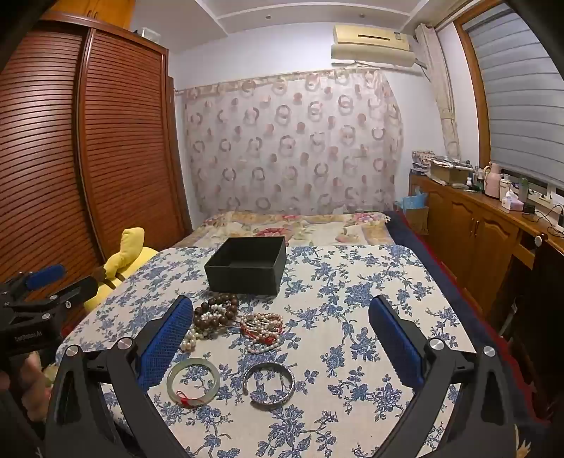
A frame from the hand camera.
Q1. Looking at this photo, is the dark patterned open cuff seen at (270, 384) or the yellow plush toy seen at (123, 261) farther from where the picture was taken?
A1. the yellow plush toy

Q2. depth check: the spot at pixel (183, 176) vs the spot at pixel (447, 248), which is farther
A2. the spot at pixel (183, 176)

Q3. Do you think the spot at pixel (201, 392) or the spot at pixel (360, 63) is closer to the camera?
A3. the spot at pixel (201, 392)

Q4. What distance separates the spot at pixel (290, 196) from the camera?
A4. about 2.25 meters

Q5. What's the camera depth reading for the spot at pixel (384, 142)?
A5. about 1.87 meters

